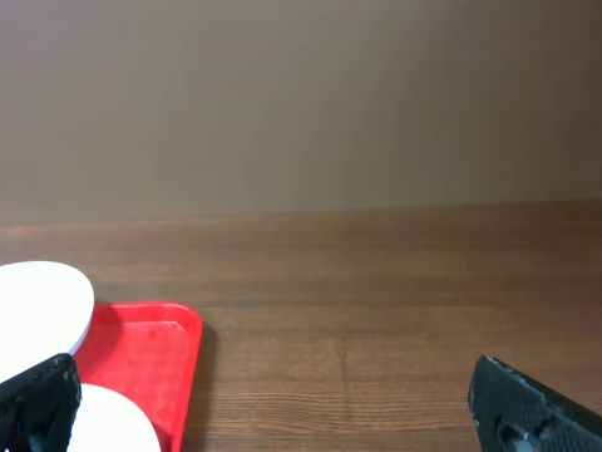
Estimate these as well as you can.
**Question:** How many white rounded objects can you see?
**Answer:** Two.

**Question:** Align with the tray at 147,340: left or right?
**Answer:** left

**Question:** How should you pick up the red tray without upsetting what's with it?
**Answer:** Take the white objects off first, then grip the tray by its raised rim and keep it level.

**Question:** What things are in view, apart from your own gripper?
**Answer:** A red tray, white rounded objects, a brown wooden surface and a plain wall.

